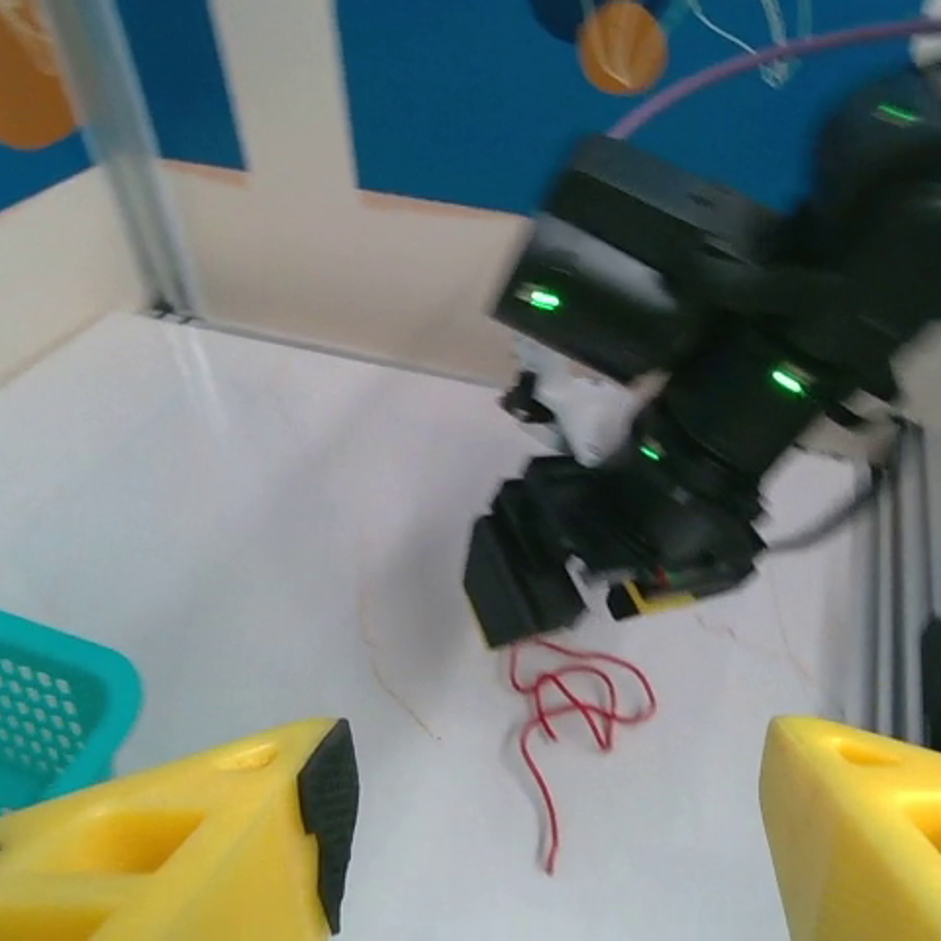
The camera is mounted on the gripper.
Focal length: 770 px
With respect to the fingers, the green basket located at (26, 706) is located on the left.
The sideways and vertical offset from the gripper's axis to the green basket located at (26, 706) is 10 in to the left and 7 in down.
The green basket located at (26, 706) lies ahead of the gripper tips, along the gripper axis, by 8 in.
